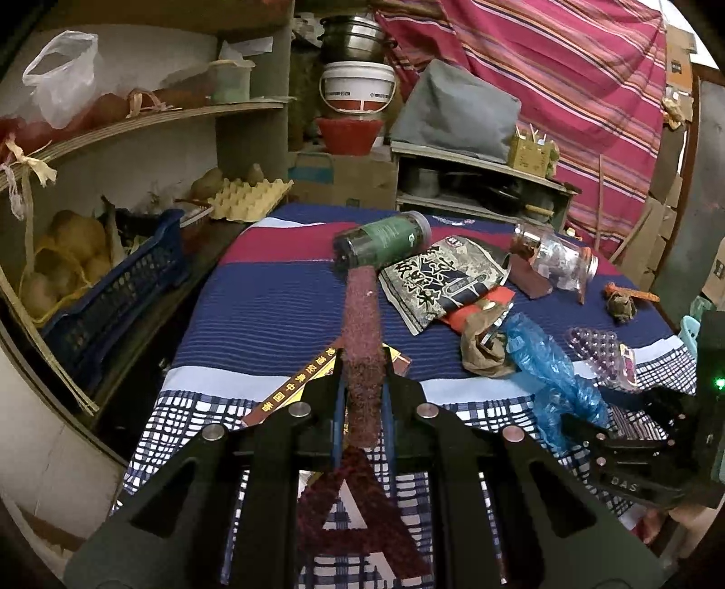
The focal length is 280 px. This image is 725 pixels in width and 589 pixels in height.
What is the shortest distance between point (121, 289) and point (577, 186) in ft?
6.12

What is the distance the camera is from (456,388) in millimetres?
207

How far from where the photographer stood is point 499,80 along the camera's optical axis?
920 millimetres

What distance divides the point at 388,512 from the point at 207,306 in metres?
0.25

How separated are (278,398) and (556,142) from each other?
1.60 meters

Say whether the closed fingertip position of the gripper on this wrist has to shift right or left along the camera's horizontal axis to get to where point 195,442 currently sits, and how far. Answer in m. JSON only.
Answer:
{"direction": "left", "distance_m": 0.043}

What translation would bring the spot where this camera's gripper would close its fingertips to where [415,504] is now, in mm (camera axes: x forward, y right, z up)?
(1, 33, -97)

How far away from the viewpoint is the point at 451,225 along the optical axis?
43.7cm

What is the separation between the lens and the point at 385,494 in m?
0.14

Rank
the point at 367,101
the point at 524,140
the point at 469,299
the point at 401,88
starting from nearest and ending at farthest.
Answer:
the point at 469,299
the point at 524,140
the point at 367,101
the point at 401,88

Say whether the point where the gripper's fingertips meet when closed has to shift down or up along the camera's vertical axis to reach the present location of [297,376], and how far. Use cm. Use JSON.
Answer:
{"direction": "down", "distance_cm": 2.6}

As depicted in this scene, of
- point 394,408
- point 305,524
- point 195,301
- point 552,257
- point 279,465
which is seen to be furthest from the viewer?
point 195,301

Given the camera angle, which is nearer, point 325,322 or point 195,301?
point 325,322

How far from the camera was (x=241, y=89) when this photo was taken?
527 millimetres

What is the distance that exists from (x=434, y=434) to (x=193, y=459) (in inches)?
2.46

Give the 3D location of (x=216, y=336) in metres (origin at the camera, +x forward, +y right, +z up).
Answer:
(0.229, -0.133, -0.044)

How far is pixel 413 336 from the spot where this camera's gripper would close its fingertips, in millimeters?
133

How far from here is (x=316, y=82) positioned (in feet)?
3.02

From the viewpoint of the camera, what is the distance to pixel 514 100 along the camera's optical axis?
763 millimetres

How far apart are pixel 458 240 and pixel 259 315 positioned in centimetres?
22.7

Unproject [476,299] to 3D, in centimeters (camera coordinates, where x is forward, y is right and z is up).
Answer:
(25.2, 10.9, -1.1)

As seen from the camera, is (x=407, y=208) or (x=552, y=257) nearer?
(x=552, y=257)

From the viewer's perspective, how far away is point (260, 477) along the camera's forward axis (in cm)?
4.7

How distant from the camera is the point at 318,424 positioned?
0.07 meters

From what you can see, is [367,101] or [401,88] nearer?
[367,101]

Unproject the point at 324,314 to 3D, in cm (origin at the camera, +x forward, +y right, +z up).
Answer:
(26.9, -3.7, -2.5)

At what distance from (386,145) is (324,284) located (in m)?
0.89
